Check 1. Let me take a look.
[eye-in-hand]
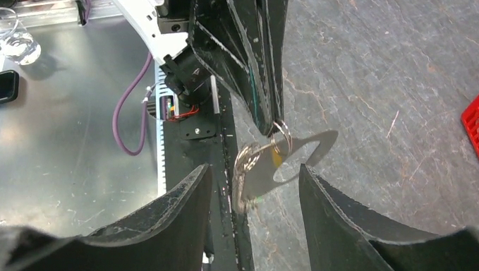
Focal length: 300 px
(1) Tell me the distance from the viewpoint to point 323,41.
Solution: Point 323,41 sits about 67.6 centimetres away.
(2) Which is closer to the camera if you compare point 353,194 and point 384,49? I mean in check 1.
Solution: I'd say point 353,194.
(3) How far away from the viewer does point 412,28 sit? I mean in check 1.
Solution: Somewhere near 67.3 centimetres.
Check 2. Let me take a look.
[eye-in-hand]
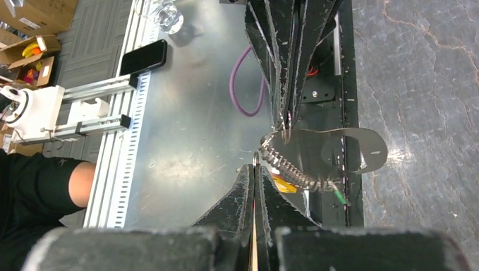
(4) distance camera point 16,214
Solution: The camera is 93.9 centimetres from point 16,214.
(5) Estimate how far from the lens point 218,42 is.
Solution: Depth: 71.5 centimetres.
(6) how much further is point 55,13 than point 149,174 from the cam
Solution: Approximately 189.0 centimetres.
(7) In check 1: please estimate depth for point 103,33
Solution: Approximately 72.6 centimetres.
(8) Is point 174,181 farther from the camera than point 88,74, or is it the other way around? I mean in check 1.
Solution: It's point 88,74.
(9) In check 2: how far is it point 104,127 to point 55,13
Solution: My estimate is 236.7 centimetres.
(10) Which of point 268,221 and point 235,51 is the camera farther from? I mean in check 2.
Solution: I think point 235,51.
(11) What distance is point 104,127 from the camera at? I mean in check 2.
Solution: Looks like 76.7 centimetres.
